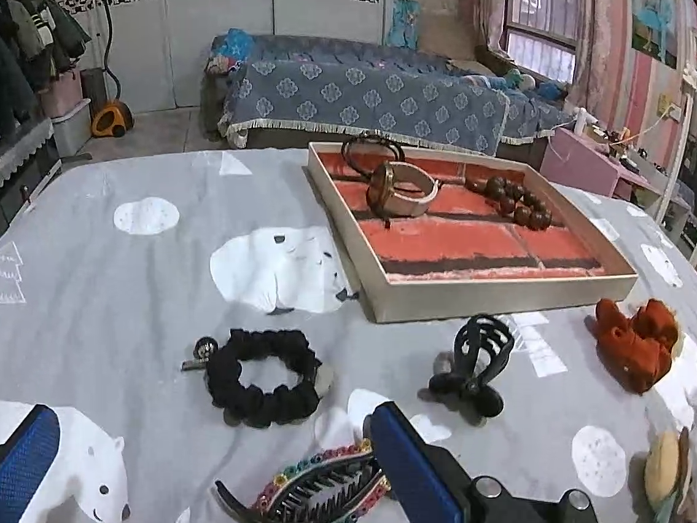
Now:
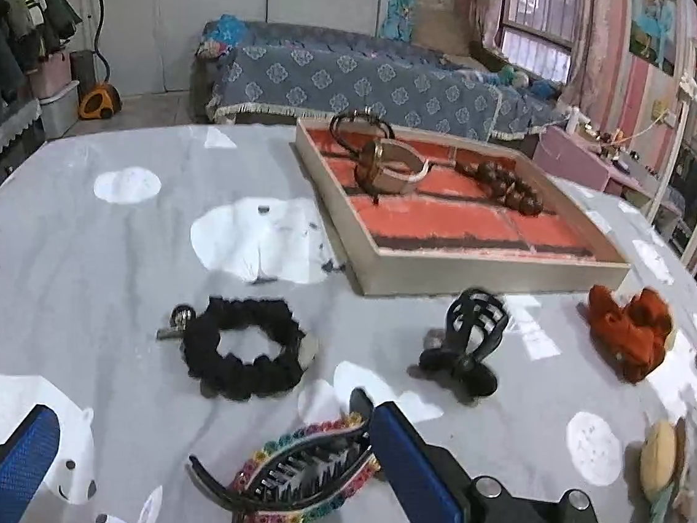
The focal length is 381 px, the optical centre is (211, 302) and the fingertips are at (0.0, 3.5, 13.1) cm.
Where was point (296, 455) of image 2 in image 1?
[313, 478]
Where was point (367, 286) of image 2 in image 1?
[380, 312]
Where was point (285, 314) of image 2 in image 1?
[302, 344]
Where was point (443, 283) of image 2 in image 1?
[452, 306]
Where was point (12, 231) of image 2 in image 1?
[36, 263]
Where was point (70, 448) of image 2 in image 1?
[104, 474]
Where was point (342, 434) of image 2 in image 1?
[356, 458]
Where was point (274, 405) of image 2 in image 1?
[292, 432]
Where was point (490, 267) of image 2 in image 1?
[498, 288]
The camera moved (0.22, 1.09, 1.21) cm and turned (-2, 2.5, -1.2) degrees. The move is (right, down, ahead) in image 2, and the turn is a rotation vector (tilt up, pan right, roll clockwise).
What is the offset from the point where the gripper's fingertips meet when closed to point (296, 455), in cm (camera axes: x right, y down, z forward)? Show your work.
Same point in image 1: (313, 478)
Lens distortion: too large to triangulate
Depth ≈ 14.0 cm
Right of the camera ≈ 3.3 cm
Down from the camera ≈ 6.1 cm
From the fingertips = (right, down, depth) - fingertips = (3.3, 6.1, 14.0) - (0.0, 3.5, 13.1) = (3.3, 2.6, 0.9) cm
Is that point where the fingertips would close? no
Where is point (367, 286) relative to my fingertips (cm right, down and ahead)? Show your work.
Same point in image 1: (380, 312)
Lens distortion: too large to triangulate
Depth ≈ 21.8 cm
Right of the camera ≈ 9.5 cm
Down from the camera ≈ -1.0 cm
From the fingertips = (right, down, depth) - fingertips = (9.5, -1.0, 21.8) - (0.0, 3.5, 13.1) = (9.5, -4.5, 8.7) cm
Is that point where the fingertips would close? no
